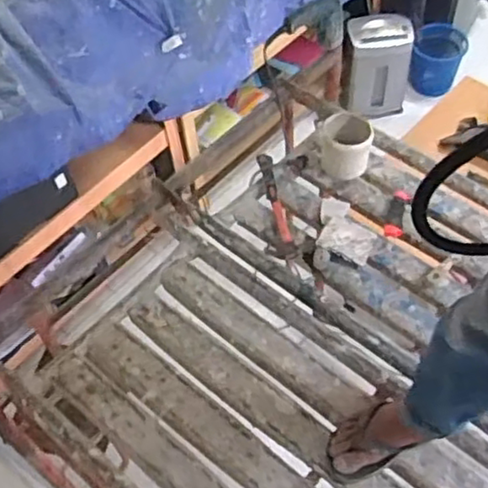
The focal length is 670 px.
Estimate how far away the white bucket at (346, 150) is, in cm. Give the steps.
Opposite edges: (346, 112), (346, 180)
Real size ≈ 15.5 cm
Size in pixels = 180 − 112 = 68 px
Distance = focal length × real size / size in pixels = 670 × 15.5 / 68 = 152.7 cm
